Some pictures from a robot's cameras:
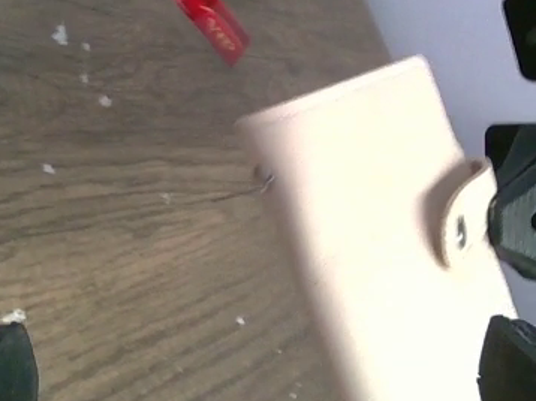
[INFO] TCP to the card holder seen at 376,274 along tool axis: 2.1 in.
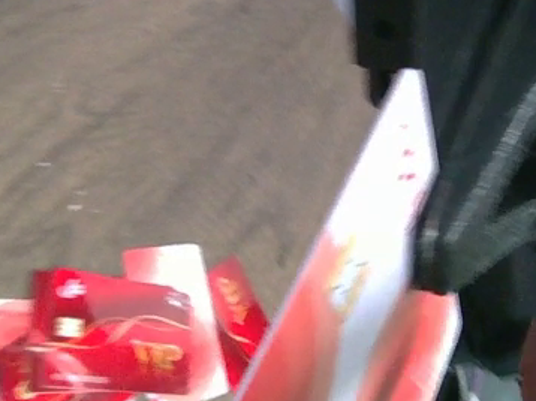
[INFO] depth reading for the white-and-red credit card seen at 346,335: 3.0 in.
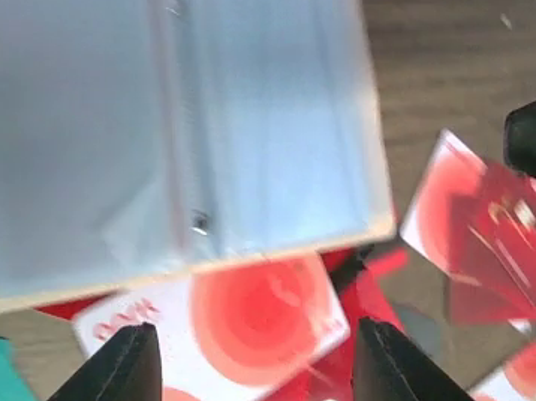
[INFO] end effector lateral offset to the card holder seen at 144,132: Left by 1.3 in.
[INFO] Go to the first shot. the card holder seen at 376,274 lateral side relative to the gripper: Right.
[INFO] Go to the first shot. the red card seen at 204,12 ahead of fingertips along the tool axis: 15.3 in.
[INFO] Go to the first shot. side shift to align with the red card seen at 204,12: Left by 1.6 in.
